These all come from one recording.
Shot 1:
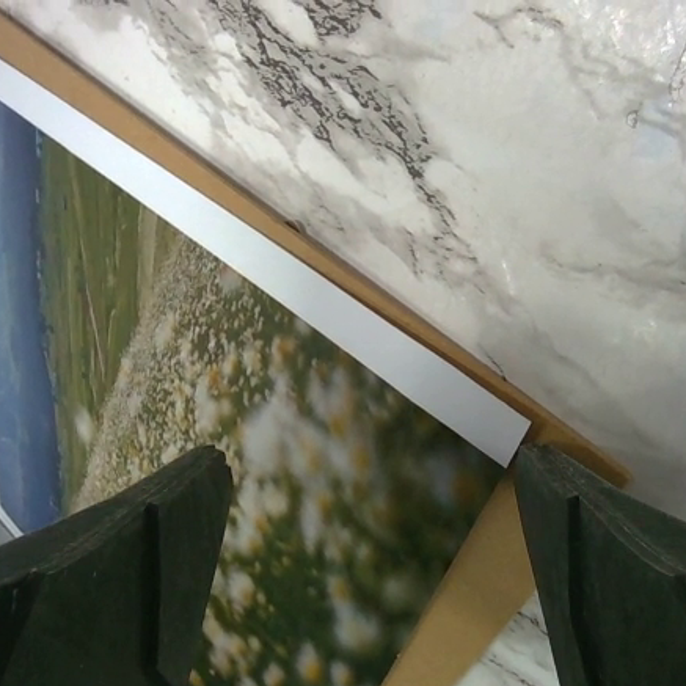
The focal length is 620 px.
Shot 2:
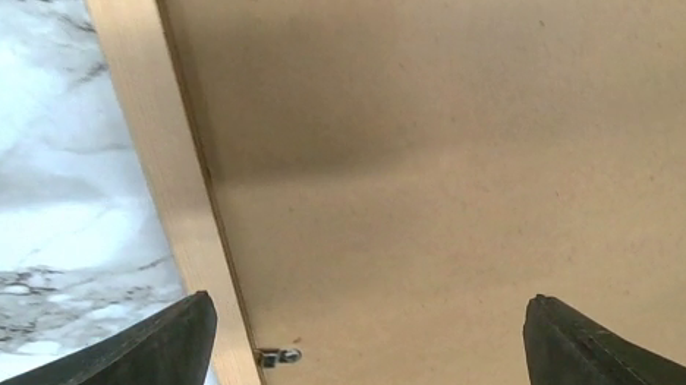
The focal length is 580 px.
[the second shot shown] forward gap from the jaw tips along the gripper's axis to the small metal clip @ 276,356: 0.03m.
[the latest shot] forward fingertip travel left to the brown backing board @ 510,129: 0.07m.
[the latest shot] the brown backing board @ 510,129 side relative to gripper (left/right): Right.
